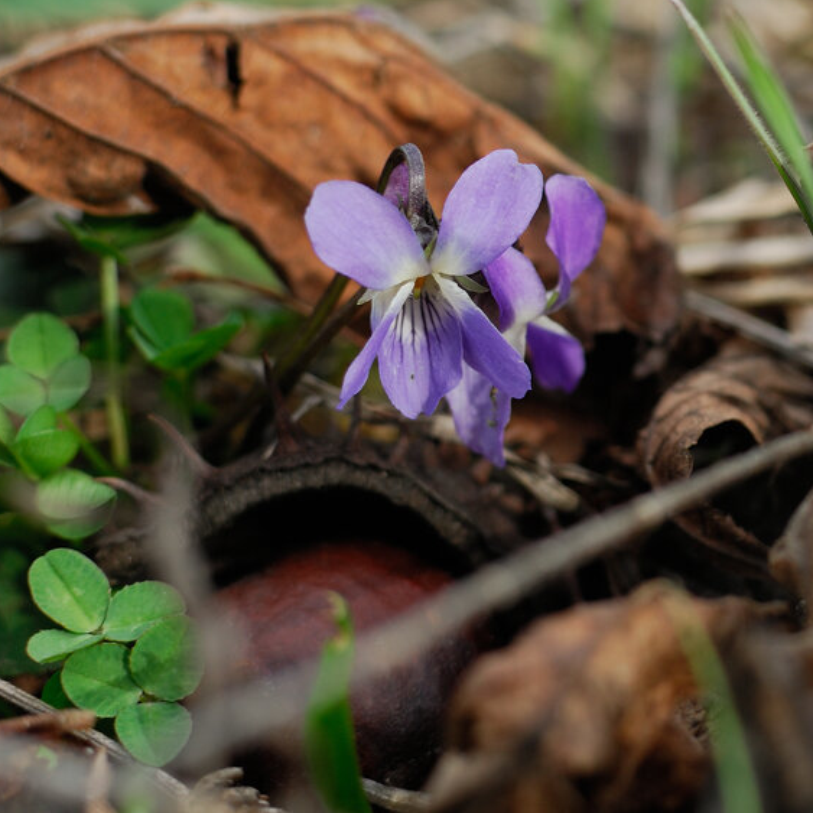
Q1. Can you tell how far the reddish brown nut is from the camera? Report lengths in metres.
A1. around 0.158 metres

